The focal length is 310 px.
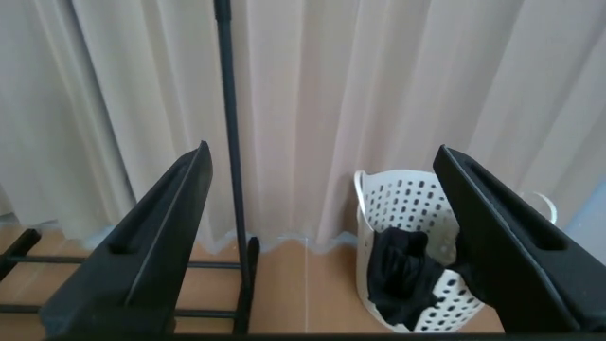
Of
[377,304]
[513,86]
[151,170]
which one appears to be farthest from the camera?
[151,170]

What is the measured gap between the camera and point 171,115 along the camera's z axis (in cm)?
81.2

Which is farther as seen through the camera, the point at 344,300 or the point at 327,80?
the point at 344,300

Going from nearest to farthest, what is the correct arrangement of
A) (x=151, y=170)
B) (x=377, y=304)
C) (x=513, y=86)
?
(x=377, y=304)
(x=513, y=86)
(x=151, y=170)

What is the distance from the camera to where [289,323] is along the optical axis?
85.2 centimetres

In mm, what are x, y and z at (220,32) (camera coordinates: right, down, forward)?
(-136, -224, 498)

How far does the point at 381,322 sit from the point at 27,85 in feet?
3.669

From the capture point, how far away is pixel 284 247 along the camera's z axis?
1.085 metres

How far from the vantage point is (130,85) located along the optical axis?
2.472 ft

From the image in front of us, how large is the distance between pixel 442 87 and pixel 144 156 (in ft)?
2.696

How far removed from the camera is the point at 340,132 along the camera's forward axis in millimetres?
820

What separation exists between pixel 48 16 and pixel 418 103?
884 millimetres

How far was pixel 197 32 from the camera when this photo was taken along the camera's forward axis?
70.0 centimetres

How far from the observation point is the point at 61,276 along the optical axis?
0.931 m

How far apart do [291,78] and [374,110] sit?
238 mm

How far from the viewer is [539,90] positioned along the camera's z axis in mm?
764

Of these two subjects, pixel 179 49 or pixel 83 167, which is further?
pixel 83 167

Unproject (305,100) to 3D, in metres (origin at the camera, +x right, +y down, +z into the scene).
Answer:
(0.005, -0.190, 0.841)

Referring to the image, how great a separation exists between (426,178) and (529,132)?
0.956 ft

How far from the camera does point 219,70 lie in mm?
773

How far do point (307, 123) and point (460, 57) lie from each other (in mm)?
413

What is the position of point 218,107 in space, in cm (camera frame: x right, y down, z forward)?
(-22.8, -16.9, 82.3)

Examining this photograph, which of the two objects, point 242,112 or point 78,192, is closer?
point 242,112
